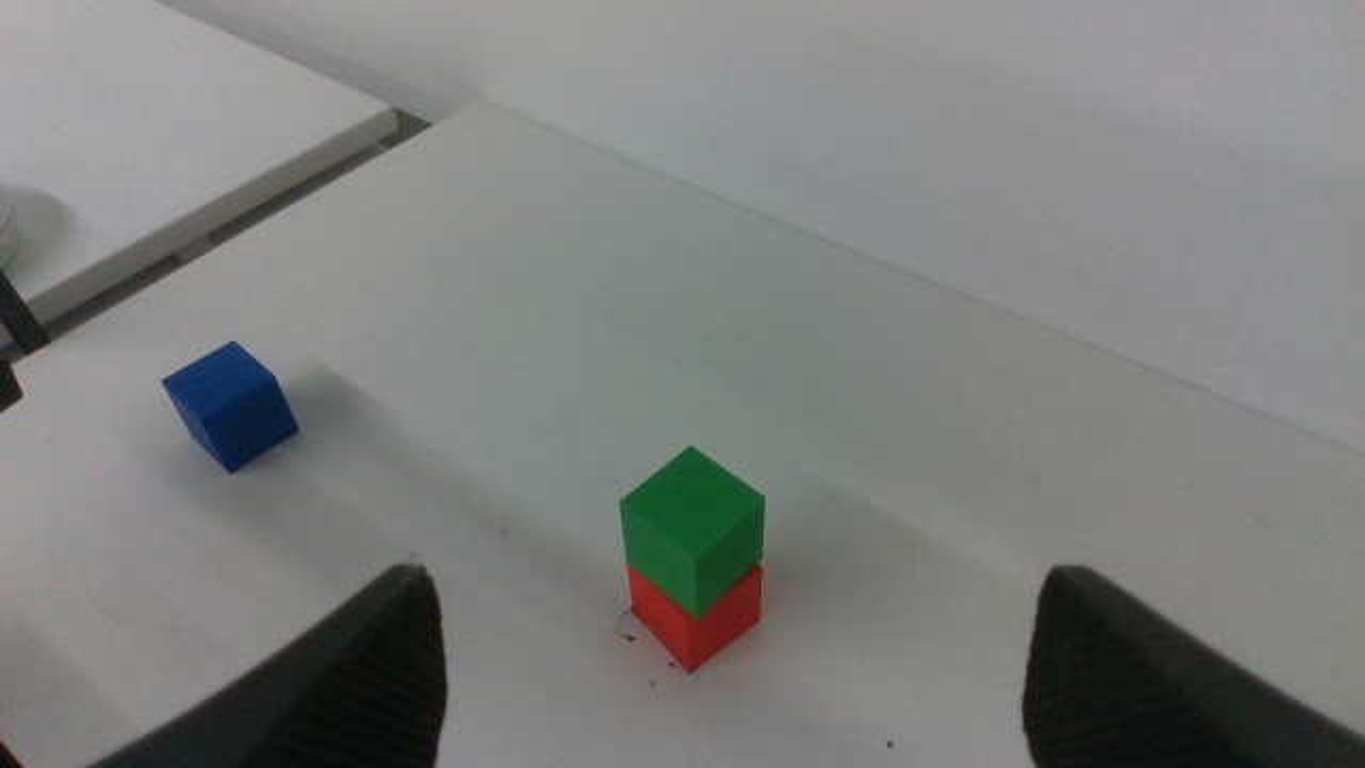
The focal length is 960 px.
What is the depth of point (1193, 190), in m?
0.578
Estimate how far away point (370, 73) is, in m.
1.002
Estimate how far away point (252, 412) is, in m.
0.589
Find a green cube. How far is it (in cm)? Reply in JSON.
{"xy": [692, 525], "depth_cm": 44.0}
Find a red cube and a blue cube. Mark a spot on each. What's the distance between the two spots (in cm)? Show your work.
Red cube: at (698, 611), depth ≈ 46.4 cm
Blue cube: at (231, 402), depth ≈ 57.2 cm
Difference across the image ≈ 29.0 cm
Depth difference = 57.2 - 46.4 = 10.8 cm
Straight-line distance = √(difference across the image² + depth difference²) = √(29.0² + 10.8²) = 30.9 cm
